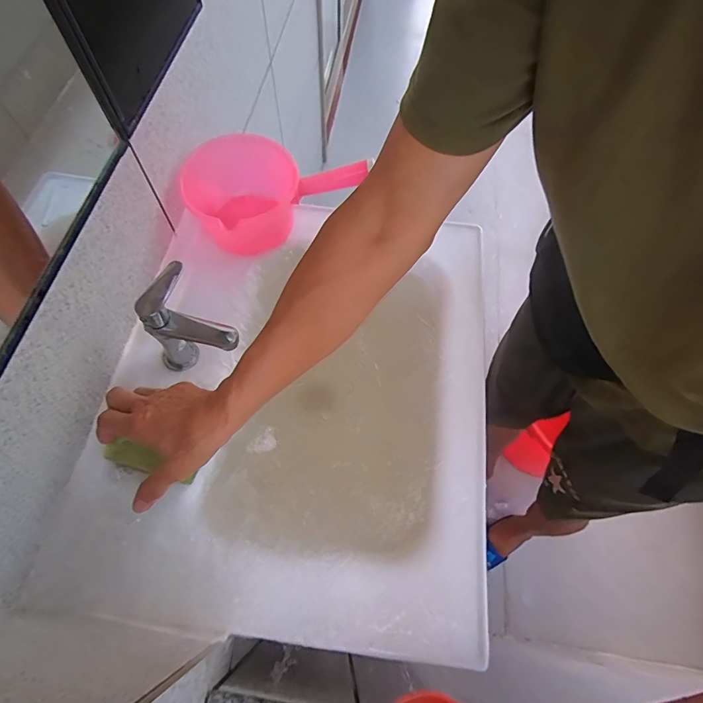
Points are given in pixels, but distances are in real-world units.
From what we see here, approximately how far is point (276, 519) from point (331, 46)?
217.8 cm

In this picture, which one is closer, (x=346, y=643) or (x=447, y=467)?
(x=346, y=643)

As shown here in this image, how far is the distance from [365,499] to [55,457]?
34.6 cm

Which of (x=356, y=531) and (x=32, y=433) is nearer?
(x=32, y=433)

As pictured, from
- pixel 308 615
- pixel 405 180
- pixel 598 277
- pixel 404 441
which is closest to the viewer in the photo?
pixel 405 180

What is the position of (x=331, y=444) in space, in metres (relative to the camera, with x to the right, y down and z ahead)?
(-0.027, 0.125, 0.542)

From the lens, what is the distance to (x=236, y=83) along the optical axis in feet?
2.53

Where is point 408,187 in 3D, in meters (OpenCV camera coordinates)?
(0.043, -0.123, 0.301)

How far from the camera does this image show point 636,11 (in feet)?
0.61

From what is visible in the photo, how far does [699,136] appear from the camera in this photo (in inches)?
8.36

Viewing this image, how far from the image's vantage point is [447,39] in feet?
0.78

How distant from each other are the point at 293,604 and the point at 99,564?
210 mm

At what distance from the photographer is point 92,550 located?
16.92 inches

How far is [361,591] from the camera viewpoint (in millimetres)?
447

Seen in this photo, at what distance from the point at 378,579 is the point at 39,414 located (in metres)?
0.39

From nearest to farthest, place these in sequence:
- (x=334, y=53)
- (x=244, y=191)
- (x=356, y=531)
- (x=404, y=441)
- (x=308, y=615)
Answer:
(x=308, y=615)
(x=356, y=531)
(x=404, y=441)
(x=244, y=191)
(x=334, y=53)

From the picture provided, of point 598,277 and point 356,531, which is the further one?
point 356,531

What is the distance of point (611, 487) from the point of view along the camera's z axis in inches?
24.46

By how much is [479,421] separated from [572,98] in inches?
15.25

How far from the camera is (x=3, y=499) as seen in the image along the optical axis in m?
0.37

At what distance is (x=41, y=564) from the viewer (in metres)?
0.40

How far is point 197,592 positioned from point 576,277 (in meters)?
0.49

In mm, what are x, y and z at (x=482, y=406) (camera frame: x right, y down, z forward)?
(177, 74, 544)
